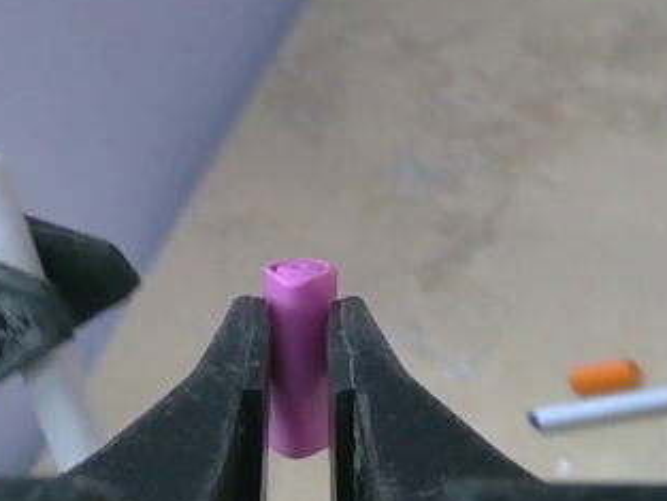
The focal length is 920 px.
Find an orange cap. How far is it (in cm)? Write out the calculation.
Position in the image: (604, 376)
Endpoints: (570, 381), (642, 373)
Span in pixels = sqrt((642 - 570)^2 + (381 - 373)^2) = 72 px
Real span: about 3.3 cm
Depth = focal length * real span / span in pixels = 920 * 3.3 / 72 = 42.2 cm
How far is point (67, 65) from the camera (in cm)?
71.7
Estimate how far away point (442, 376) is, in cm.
50.5
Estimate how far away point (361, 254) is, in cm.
59.3
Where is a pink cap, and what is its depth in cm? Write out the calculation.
Position in the image: (299, 348)
Endpoints: (300, 259), (300, 457)
Span in pixels = 457 - 259 = 198 px
Real span: about 3.0 cm
Depth = focal length * real span / span in pixels = 920 * 3.0 / 198 = 13.9 cm
